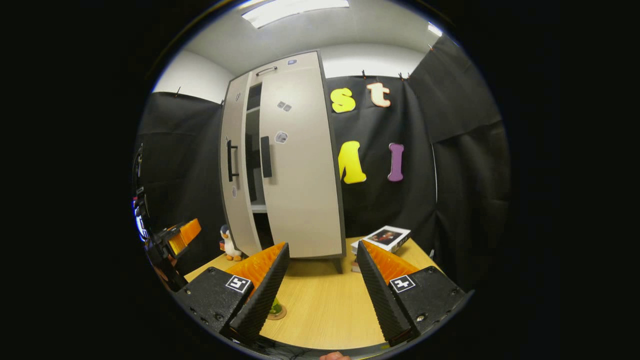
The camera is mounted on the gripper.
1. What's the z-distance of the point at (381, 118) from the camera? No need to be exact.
Looking through the camera, the point at (381, 118) is about 87 cm away.
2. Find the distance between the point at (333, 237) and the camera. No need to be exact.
The distance between the lens and the point at (333, 237) is 45 cm.
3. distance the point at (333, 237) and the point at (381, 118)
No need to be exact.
The real-world distance between the point at (333, 237) and the point at (381, 118) is approximately 93 cm.
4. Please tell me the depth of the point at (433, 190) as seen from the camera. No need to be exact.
The estimated depth of the point at (433, 190) from the camera is 87 cm.
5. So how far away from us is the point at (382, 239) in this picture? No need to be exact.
The estimated depth of the point at (382, 239) from the camera is 55 cm.
